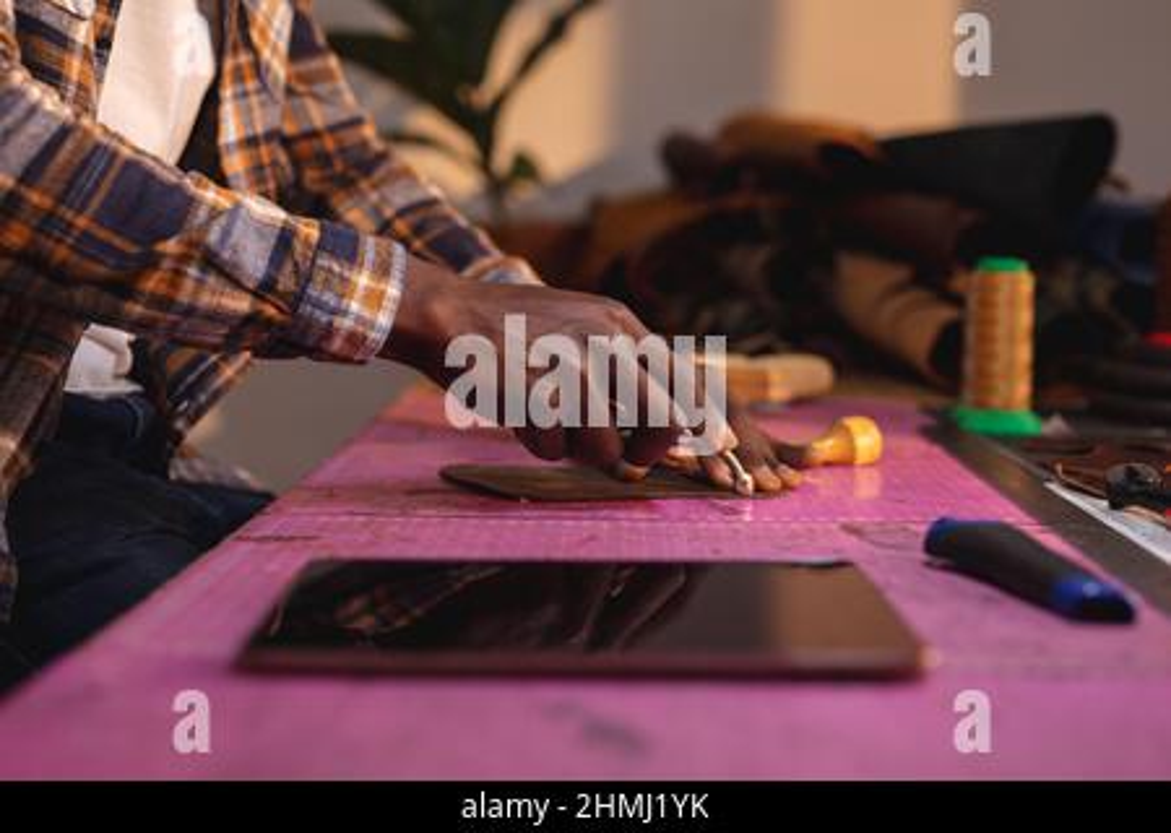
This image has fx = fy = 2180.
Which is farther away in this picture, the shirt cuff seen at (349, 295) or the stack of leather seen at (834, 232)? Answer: The stack of leather sits farther back.
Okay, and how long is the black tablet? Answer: Maybe 261 millimeters.
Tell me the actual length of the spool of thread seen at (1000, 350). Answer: It's 116 millimeters long.
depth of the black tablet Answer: It's roughly 882 millimeters from the lens.
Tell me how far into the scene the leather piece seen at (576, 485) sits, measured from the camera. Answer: The camera is 1145 millimeters from the leather piece seen at (576, 485).
